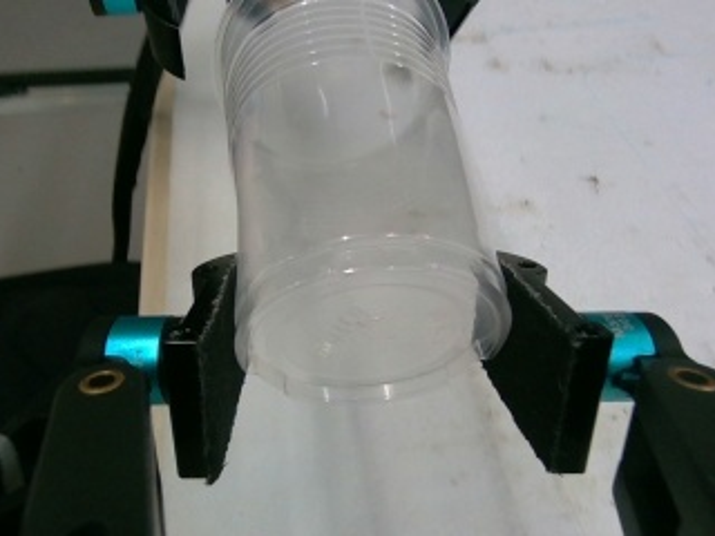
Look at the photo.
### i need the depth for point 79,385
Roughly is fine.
7 cm.

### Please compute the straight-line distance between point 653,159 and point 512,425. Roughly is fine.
21 cm.

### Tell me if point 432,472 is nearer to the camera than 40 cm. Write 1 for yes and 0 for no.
1

